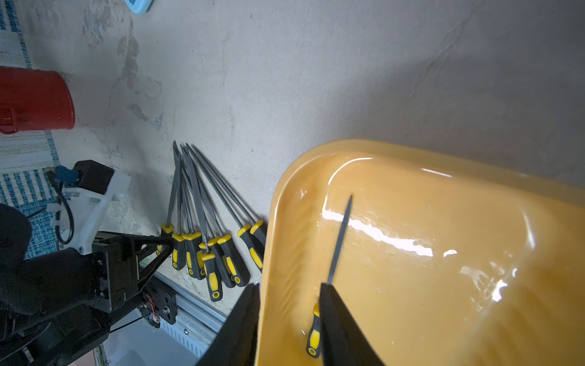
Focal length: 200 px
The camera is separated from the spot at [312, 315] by 21.7 cm.
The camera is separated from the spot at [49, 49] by 34.5 cm.
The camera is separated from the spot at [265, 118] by 19.1 cm.
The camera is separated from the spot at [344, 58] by 14.9 cm.
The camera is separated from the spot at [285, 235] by 14.7 cm.
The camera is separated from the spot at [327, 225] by 18.4 cm.
